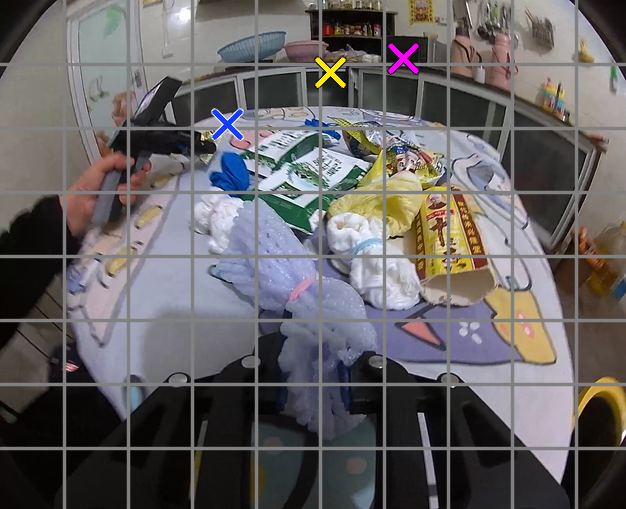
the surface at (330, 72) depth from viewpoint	144.8cm.
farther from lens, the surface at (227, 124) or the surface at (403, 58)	The surface at (403, 58).
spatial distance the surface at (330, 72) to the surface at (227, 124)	142.2cm.
